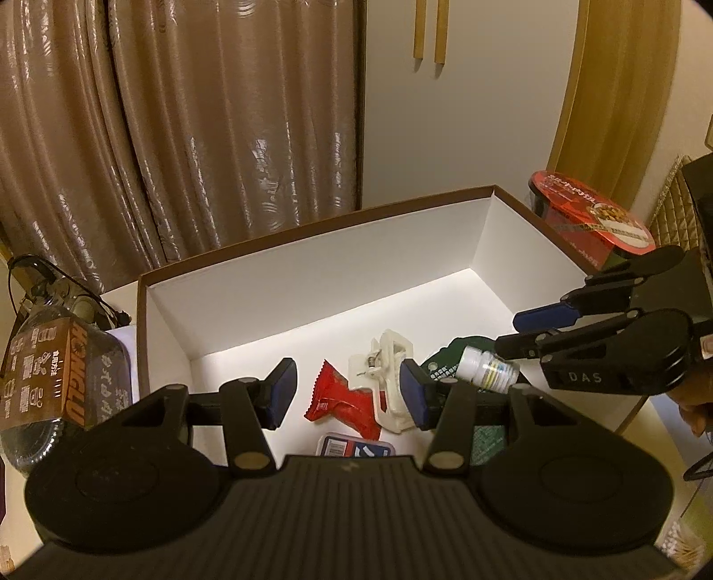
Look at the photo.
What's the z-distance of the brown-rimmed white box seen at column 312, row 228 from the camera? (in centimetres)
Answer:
24.9 cm.
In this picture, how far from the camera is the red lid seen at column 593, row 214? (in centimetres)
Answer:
32.4 cm.
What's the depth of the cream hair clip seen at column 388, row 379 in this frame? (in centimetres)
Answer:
24.1 cm.
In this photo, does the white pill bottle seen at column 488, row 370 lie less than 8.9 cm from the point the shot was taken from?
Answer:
No.
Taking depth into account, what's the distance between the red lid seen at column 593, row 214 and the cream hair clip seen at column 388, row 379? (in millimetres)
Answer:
325 mm.
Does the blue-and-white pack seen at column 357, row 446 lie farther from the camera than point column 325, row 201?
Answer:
No.
